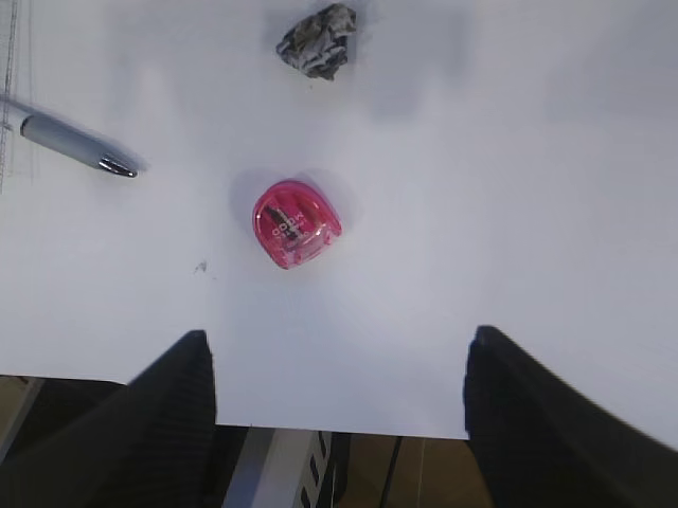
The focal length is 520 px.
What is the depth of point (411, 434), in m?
0.297
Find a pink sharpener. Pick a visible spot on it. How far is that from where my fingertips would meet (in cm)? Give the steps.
Where the fingertips would meet: at (335, 342), depth ≈ 12.1 cm
Pink sharpener: at (295, 222), depth ≈ 25.0 cm
Forward = object depth − fingertip depth = 25.0 − 12.1 = 12.9 cm
Right of the fingertips ≈ -2.1 cm
Down from the fingertips ≈ -3.1 cm
Total distance = √(forward² + right² + down²) = √(12.9² + (-2.1)² + (-3.1)²) = 13.4 cm
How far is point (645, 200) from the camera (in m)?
0.254
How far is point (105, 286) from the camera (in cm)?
28.2
